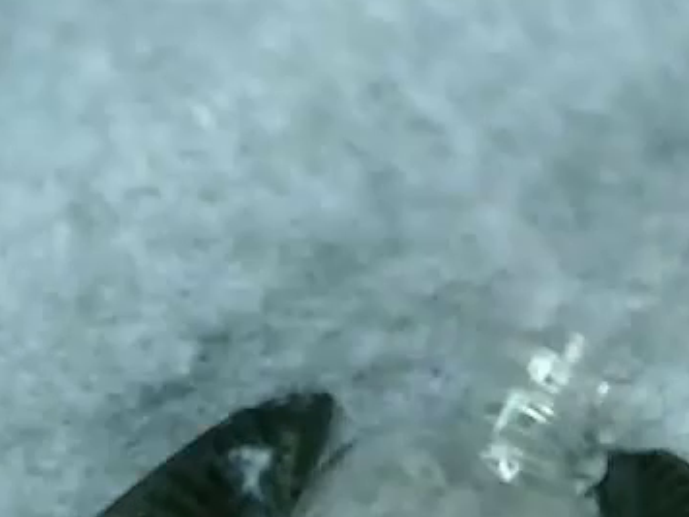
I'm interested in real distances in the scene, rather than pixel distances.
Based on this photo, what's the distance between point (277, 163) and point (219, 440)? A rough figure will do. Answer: about 0.04 meters
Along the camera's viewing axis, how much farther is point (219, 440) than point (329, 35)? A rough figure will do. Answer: about 0.02 meters
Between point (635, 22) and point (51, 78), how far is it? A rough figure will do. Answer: about 0.06 meters
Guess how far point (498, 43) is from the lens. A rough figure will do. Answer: about 0.09 meters
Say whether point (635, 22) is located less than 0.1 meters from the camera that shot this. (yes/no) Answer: yes
